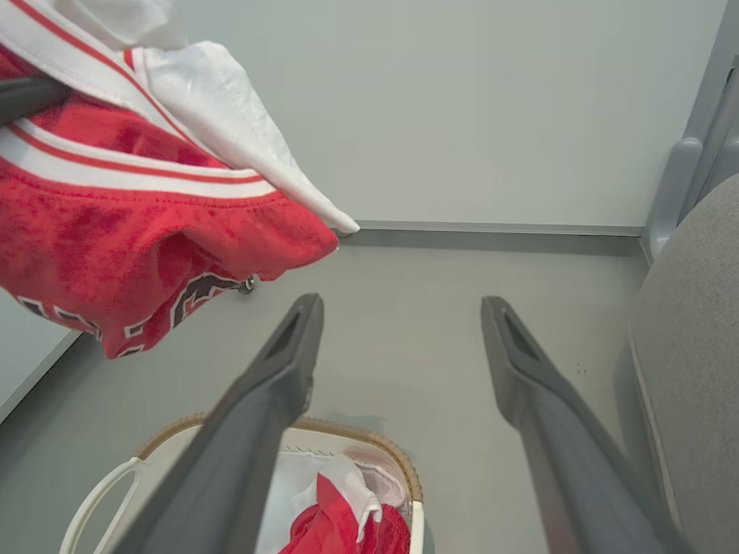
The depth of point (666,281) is 14.6 in.
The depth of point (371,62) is 22.7 in.
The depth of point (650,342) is 15.5 in.
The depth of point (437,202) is 28.0 in.
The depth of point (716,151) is 21.1 in.
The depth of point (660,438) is 14.0 in.
